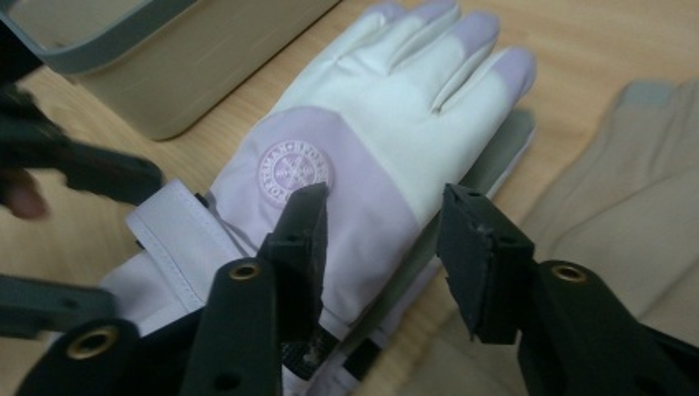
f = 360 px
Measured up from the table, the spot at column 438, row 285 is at 0.0 inches.
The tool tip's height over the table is 3.1 inches.
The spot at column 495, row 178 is 0.7 inches above the table.
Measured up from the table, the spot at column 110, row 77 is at 2.5 inches.
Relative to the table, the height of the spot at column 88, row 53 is 3.3 inches.
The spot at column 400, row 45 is 2.8 inches above the table.
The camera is 6.9 inches above the table.
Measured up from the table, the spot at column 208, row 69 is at 1.2 inches.
